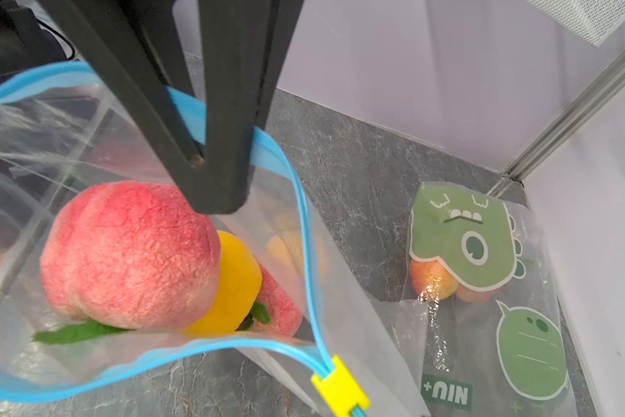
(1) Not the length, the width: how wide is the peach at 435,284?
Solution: 5.6 centimetres
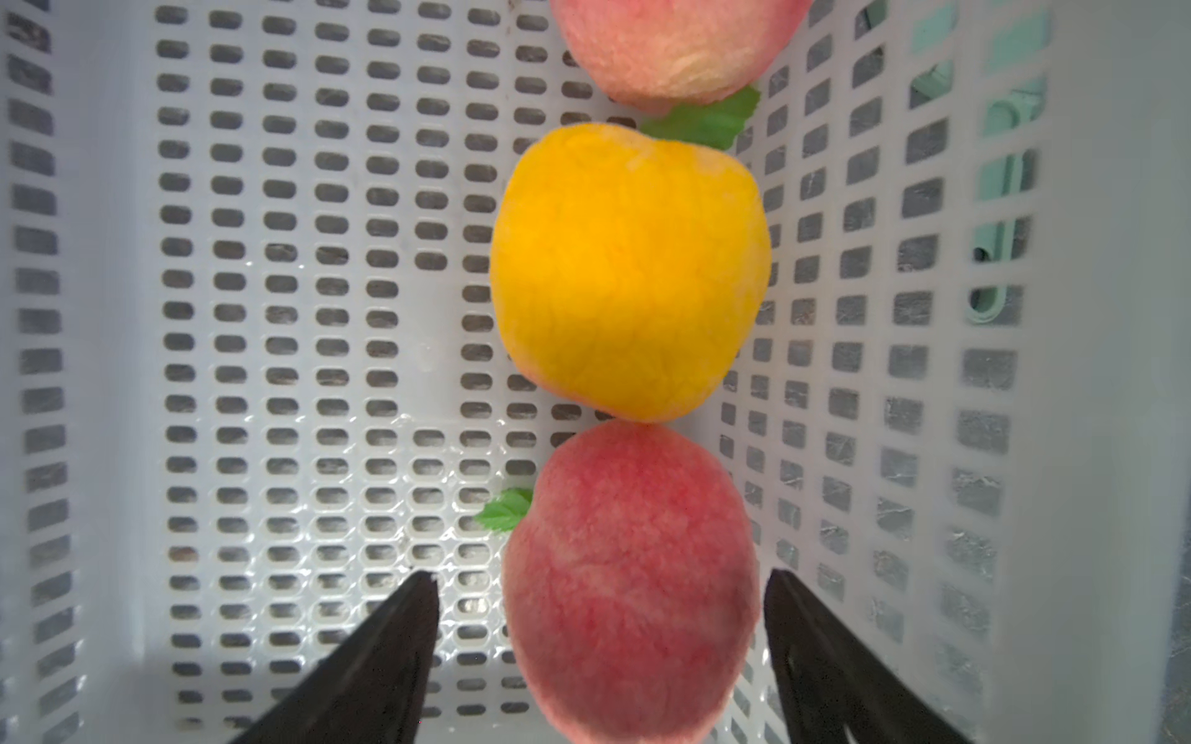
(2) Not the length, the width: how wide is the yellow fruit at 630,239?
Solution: 6.1 centimetres
